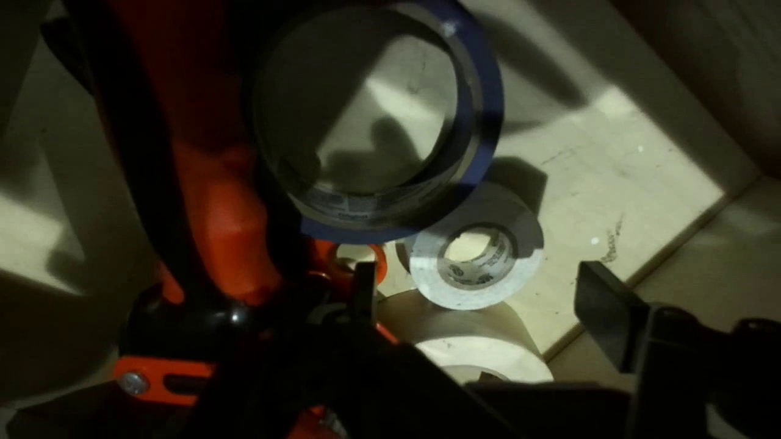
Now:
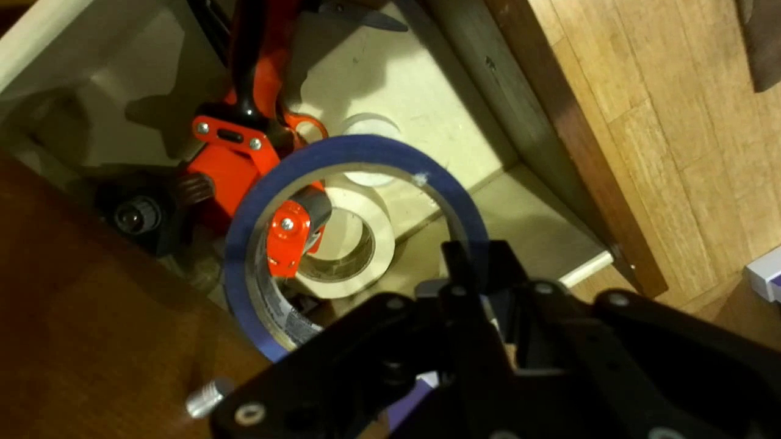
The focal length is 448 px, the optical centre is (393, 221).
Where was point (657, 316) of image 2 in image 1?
on the gripper
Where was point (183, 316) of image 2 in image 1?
out of view
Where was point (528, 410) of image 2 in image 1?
on the gripper
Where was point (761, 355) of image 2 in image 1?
on the gripper
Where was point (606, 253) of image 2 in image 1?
out of view
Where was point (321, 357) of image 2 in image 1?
on the gripper
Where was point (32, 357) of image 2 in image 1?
out of view
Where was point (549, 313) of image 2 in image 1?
on the gripper
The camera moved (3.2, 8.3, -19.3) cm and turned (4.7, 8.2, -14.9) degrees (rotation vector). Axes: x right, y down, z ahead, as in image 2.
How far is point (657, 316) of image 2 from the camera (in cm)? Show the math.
In image 1: it moves with the camera, so can't triangulate
Estimated depth ~ 11.2 cm
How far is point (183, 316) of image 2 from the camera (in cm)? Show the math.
In image 1: out of view, so can't triangulate
Estimated depth ~ 21.1 cm
